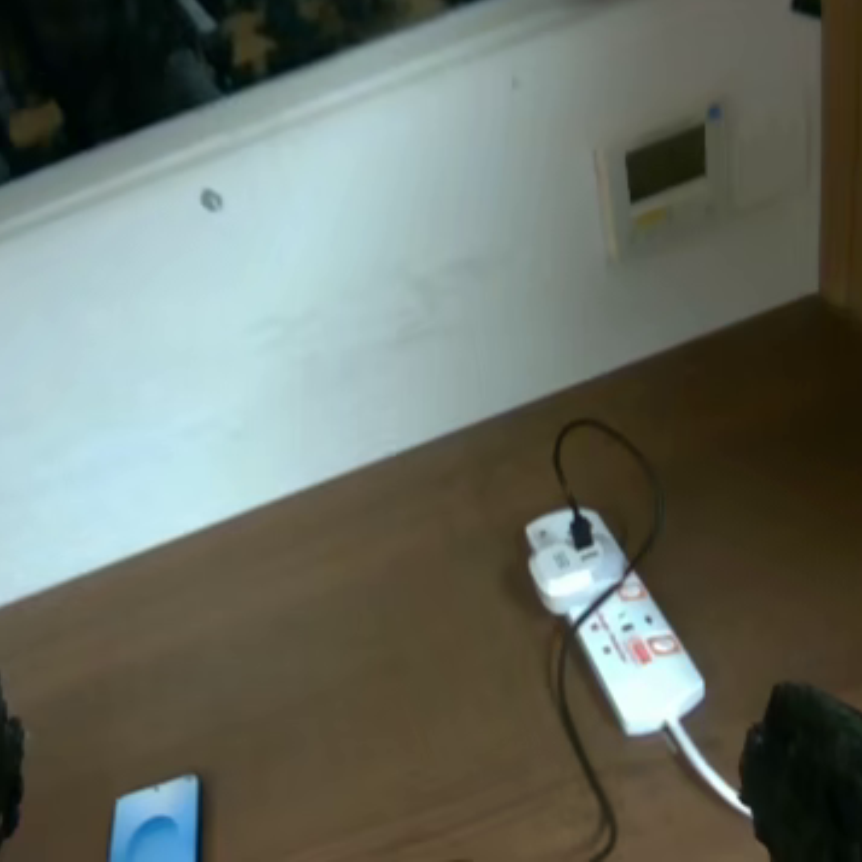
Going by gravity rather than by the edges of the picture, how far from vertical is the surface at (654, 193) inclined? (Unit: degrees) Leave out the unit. 0
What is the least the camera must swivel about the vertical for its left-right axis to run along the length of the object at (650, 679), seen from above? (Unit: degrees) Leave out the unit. 71
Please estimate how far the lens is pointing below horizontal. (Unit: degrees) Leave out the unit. 39
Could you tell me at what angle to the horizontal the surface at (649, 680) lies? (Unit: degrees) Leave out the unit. 2
